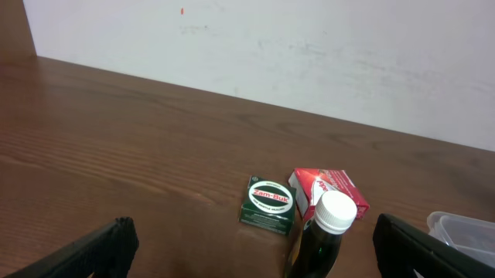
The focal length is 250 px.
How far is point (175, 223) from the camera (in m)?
0.283
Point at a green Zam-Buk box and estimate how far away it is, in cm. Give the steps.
Pixel: (268, 204)
Opposite edges: (245, 198), (293, 212)
Apparent size = sqrt((293 - 245)^2 + (212 - 198)^2) = 50 px
Actual size ≈ 5.9 cm
Depth = focal length * actual size / apparent size = 250 * 5.9 / 50 = 29.5 cm
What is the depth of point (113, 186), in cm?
31.1
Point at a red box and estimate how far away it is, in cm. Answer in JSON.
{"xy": [312, 181], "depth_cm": 33.5}
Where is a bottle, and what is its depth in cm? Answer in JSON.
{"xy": [313, 254], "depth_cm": 20.4}
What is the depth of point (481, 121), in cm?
57.9
